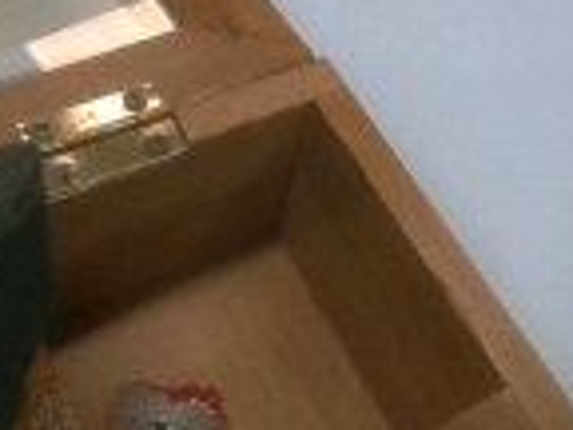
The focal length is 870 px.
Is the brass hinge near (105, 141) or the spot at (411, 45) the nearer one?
The brass hinge near (105, 141) is nearer the lens.
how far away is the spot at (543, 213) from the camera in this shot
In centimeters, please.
I'd say 20.5cm.
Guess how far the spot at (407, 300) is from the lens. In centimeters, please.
It's 14.7cm away.
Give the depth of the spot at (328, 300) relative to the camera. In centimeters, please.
Depth: 17.8cm.
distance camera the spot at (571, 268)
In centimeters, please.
Somewhere near 19.9cm.
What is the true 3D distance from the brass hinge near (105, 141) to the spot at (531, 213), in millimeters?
About 108mm.
